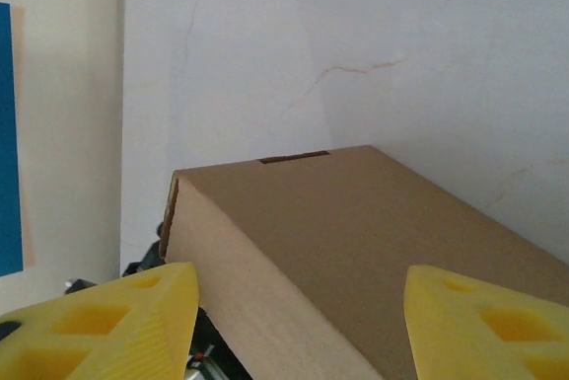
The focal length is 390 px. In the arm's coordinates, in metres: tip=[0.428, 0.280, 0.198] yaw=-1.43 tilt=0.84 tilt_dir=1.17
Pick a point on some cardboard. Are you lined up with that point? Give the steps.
Cardboard: pixel (303, 244)
Spot straight below the gripper: (514, 186)
Error right in the picture: about -0.041 m
Error up in the picture: about -0.011 m
Picture right, in the arm's axes = (cos(yaw), sin(yaw)) = (cos(-1.43), sin(-1.43)) = (0.140, -0.990)
Picture up, in the arm's axes = (-sin(yaw), cos(yaw)) = (0.990, 0.140)
Move = error right * picture right + error up * picture up = -0.041 * (0.140, -0.990) + (-0.011) * (0.990, 0.140) = (-0.017, 0.039) m
Goal = tip + move = (0.428, 0.280) + (-0.017, 0.039) = (0.411, 0.319) m
Length of the move = sqrt((-0.017)^2 + 0.039^2) = 0.043 m
Lined up (within 0.02 m)? 0.043 >= 0.02, so no
